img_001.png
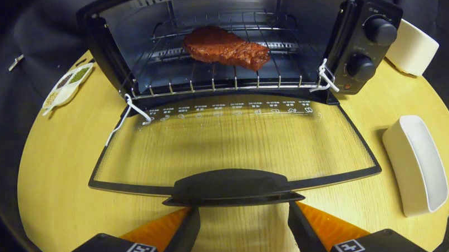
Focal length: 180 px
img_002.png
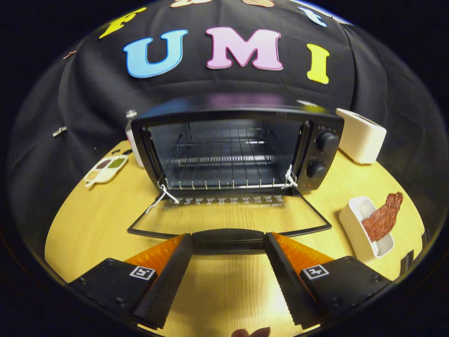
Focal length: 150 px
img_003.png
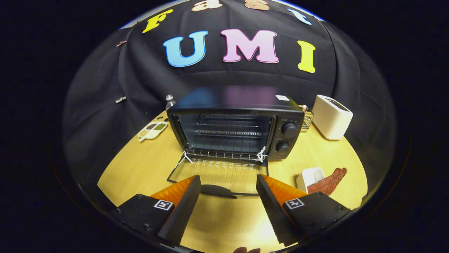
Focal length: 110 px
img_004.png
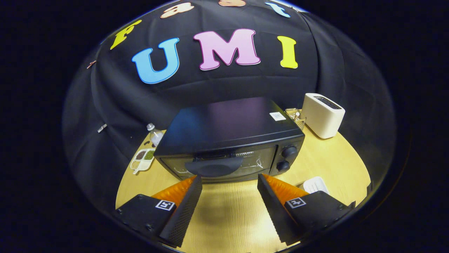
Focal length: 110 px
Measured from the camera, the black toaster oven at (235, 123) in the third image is 43 cm away.
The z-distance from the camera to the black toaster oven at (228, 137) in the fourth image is 21 cm.
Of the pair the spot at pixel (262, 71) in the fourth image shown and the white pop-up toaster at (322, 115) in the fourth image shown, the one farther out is the spot at pixel (262, 71) in the fourth image shown.
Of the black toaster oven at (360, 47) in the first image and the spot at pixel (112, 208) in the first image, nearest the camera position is the black toaster oven at (360, 47) in the first image.
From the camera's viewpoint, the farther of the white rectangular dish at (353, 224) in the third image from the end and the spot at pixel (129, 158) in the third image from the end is the spot at pixel (129, 158) in the third image from the end.
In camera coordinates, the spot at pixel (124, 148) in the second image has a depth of 54 cm.
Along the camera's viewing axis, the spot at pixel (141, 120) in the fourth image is 67 cm out.
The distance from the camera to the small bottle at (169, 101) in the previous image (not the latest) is 39 cm.
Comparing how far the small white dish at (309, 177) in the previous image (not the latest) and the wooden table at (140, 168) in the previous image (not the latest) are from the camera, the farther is the wooden table.
